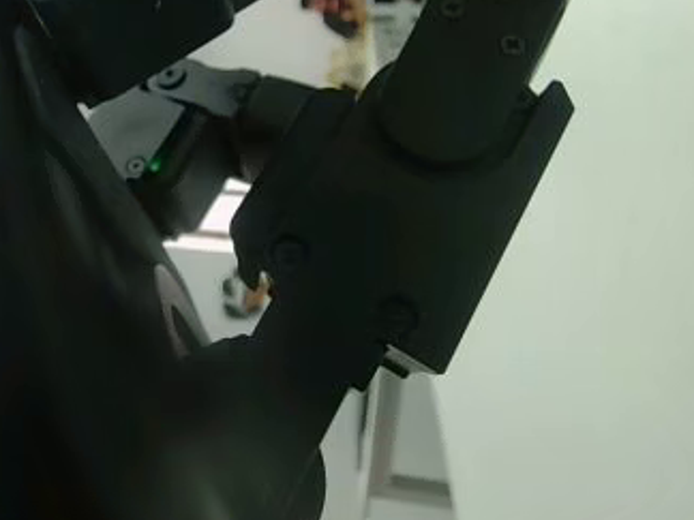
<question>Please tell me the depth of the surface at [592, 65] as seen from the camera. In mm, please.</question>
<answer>400</answer>
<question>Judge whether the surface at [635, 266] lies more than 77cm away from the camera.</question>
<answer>No.</answer>
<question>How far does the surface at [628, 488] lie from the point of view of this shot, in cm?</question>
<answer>36</answer>
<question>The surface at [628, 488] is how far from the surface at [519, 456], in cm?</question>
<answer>20</answer>
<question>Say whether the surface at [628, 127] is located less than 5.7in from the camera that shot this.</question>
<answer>No.</answer>
